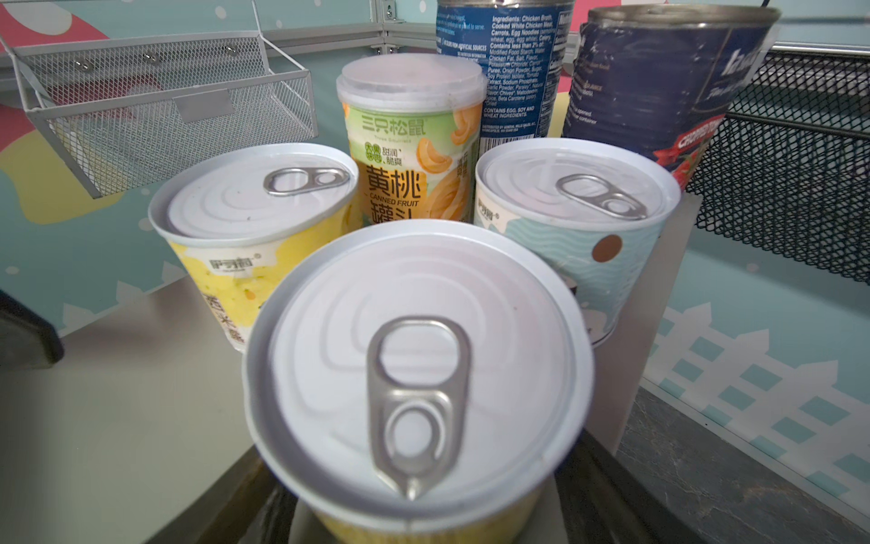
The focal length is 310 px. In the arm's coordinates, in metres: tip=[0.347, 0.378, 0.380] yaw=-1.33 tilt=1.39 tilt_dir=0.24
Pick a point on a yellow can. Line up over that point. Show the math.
Yellow can: pixel (252, 208)
Going straight down, the gripper lands at: (424, 434)
Offset right in the picture ≈ -0.062 m
Offset up in the picture ≈ 0.054 m
Picture right, in the arm's axes = (cos(yaw), sin(yaw)) = (cos(-1.33), sin(-1.33)) = (0.238, -0.971)
Picture up, in the arm's axes = (-sin(yaw), cos(yaw)) = (0.971, 0.238)
Move = offset right × picture right + offset up × picture up = -0.062 × (0.238, -0.971) + 0.054 × (0.971, 0.238) = (0.038, 0.073) m
New position = tip + move = (0.347, 0.378) + (0.038, 0.073) = (0.385, 0.451) m
Distance to move = √(0.038² + 0.073²) = 0.082 m
Already lined up (within 0.02 m)? 0.082 ≥ 0.02, so no
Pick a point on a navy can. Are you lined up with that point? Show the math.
Navy can: pixel (666, 63)
Going straight down, the gripper lands at: (424, 434)
Offset right in the picture ≈ 0.101 m
Offset up in the picture ≈ 0.102 m
Picture right, in the arm's axes = (cos(yaw), sin(yaw)) = (cos(-1.33), sin(-1.33)) = (0.238, -0.971)
Picture up, in the arm's axes = (-sin(yaw), cos(yaw)) = (0.971, 0.238)
Move = offset right × picture right + offset up × picture up = 0.101 × (0.238, -0.971) + 0.102 × (0.971, 0.238) = (0.123, -0.074) m
New position = tip + move = (0.347, 0.378) + (0.123, -0.074) = (0.470, 0.304) m
Distance to move = √(0.123² + (-0.074)²) = 0.144 m
Lined up (within 0.02 m)? 0.144 ≥ 0.02, so no
